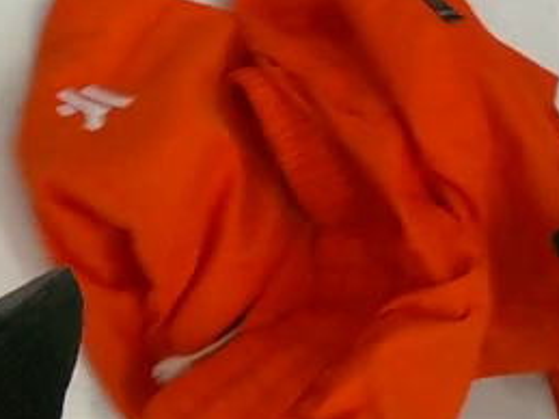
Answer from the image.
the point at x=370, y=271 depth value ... 43.1 cm.
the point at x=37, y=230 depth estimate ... 42.0 cm.
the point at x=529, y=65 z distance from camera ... 48.1 cm.
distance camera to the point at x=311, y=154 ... 43.2 cm.
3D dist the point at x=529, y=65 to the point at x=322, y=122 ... 14.3 cm.
